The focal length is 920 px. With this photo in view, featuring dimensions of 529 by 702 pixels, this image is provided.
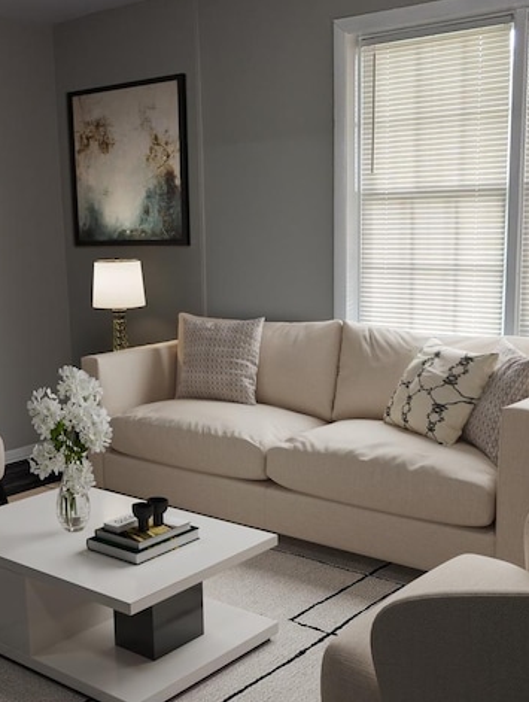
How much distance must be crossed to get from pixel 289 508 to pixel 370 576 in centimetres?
43

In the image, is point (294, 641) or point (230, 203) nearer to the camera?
point (294, 641)

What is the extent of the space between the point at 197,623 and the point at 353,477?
0.94 m

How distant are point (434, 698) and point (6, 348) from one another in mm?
4208

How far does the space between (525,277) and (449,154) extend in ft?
2.19

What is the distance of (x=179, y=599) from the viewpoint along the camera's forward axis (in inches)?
111

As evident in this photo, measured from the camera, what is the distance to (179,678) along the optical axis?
2643 mm

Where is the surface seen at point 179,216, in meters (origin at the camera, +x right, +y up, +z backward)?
(-0.47, 0.74, -5.12)

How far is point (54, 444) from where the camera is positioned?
111 inches

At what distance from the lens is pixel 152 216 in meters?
5.24

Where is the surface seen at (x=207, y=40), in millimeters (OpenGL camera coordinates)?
(-302, 1628, -4907)

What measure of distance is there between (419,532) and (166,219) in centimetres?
251

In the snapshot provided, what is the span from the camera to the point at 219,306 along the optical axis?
5.07m

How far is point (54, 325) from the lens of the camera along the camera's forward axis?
573 cm

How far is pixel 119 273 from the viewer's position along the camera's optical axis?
4985 mm

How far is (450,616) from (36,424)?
1573 millimetres

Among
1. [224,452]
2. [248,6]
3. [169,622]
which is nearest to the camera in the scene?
[169,622]

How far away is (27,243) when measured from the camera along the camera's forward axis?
5525 mm

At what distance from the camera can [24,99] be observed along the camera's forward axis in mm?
5452

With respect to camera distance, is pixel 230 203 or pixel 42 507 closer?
pixel 42 507

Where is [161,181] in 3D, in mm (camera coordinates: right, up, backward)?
(-578, 949, -5178)

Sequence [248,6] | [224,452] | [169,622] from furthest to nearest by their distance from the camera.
[248,6]
[224,452]
[169,622]
